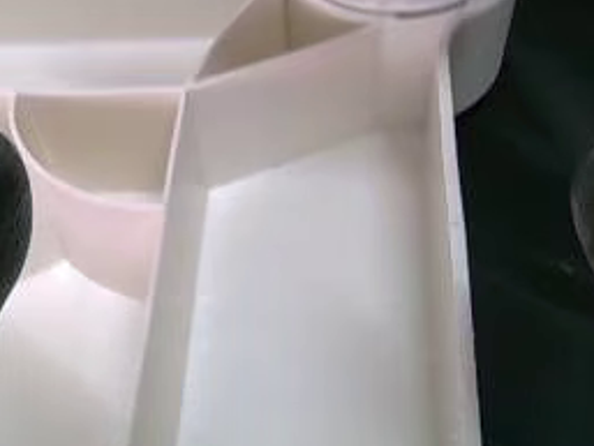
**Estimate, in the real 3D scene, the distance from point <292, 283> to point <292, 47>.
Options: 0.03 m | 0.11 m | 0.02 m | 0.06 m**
0.06 m

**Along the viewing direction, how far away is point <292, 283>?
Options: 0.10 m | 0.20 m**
0.20 m

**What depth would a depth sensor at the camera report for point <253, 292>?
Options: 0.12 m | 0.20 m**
0.20 m

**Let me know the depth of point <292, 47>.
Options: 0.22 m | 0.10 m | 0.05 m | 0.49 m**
0.22 m

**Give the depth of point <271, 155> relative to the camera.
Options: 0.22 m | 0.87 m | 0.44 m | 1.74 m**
0.22 m

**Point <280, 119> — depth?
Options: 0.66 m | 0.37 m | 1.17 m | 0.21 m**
0.21 m

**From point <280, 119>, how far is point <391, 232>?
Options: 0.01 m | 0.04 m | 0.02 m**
0.04 m

